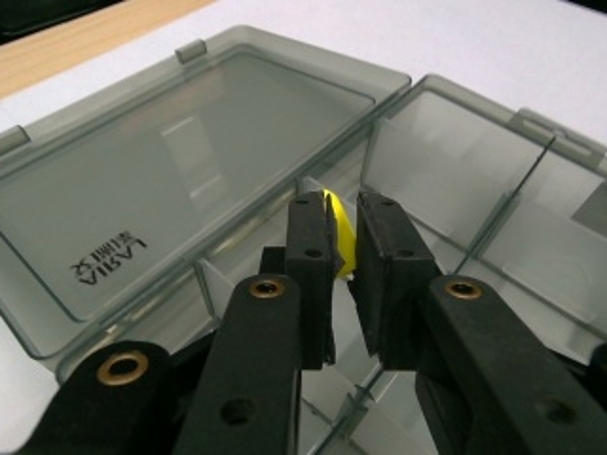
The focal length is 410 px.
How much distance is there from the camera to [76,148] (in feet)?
0.699

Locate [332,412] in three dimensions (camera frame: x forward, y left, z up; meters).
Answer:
(0.130, -0.009, -0.058)

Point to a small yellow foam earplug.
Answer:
[344,237]

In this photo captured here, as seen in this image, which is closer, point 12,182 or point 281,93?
point 12,182

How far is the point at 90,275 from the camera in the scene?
0.153 m

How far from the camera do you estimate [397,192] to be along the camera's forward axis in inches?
7.68

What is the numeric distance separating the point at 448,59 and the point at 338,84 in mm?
97

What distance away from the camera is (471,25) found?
1.048 feet

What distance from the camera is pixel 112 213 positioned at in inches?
7.48

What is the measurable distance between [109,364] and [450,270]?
150 millimetres

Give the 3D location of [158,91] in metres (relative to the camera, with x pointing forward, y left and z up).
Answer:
(0.244, 0.085, 0.080)

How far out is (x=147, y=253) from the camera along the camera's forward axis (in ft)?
0.518

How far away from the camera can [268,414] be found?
0.049 meters

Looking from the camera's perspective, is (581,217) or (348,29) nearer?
(581,217)

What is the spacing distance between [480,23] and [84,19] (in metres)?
0.322

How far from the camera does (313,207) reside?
10.0cm

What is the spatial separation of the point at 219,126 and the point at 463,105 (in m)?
0.128

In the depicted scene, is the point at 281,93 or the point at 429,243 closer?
the point at 429,243
